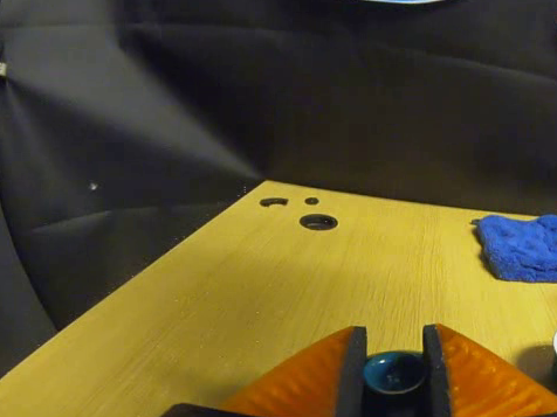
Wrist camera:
Say the depth of point (522,116). 18.0 inches
Say the depth of the dark teal teacup lid near (393,376). 4.7 inches
Say the depth of the wooden table near (293,292). 15.5 inches
Say the depth of point (157,176). 26.3 inches
